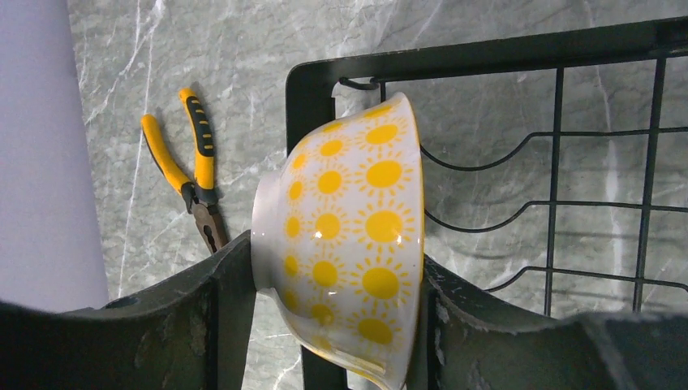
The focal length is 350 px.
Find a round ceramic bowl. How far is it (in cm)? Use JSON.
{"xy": [337, 231], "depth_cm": 10.1}
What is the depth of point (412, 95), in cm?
21.9
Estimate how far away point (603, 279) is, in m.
0.191
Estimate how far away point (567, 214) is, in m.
0.194
